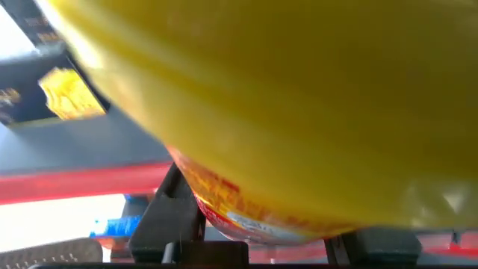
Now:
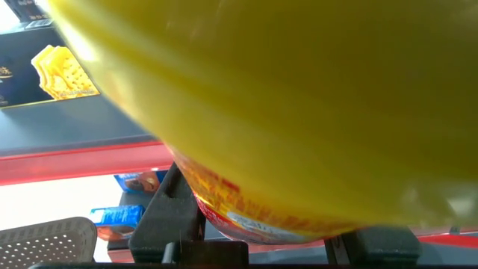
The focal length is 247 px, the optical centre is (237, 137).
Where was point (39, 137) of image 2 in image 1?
[45, 157]
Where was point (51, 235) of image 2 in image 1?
[58, 256]
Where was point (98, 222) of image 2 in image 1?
[102, 233]
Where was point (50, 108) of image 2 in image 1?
[56, 128]
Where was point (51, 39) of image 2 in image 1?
[59, 63]
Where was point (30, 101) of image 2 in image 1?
[36, 119]
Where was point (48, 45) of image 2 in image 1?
[55, 67]
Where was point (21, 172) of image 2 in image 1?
[28, 192]
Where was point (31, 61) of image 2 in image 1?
[38, 82]
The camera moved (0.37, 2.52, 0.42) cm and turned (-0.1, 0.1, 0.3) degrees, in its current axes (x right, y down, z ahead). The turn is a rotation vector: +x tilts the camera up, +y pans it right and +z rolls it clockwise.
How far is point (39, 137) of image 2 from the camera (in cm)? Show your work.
Match in image 1: (45, 157)
Lens distortion: small
With the camera's turn undone = (45, 157) rotated by (0.1, -0.1, -0.3) degrees = (44, 158)
Disparity in y = 158 − 137 = 21 px
Pixels from centre = 158 − 137 = 21 px
Depth = (focal length × move down − pixels from centre × move ahead) / disparity = (247 × 2.52 − 21 × 0.42) / 21 = (622.44 − 8.82) / 21 = 613.62 / 21 = 29.2 cm
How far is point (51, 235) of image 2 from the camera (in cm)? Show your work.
Match in image 1: (58, 256)
Lens distortion: small
With the camera's turn undone = (58, 256) rotated by (0.1, -0.1, -0.3) degrees = (58, 257)
Disparity in y = 257 − 235 = 22 px
Pixels from centre = 257 − 137 = 120 px
Depth = (focal length × move down − pixels from centre × move ahead) / disparity = (247 × 2.52 − 120 × 0.42) / 22 = (622.44 − 50.4) / 22 = 572.04 / 22 = 26.0 cm
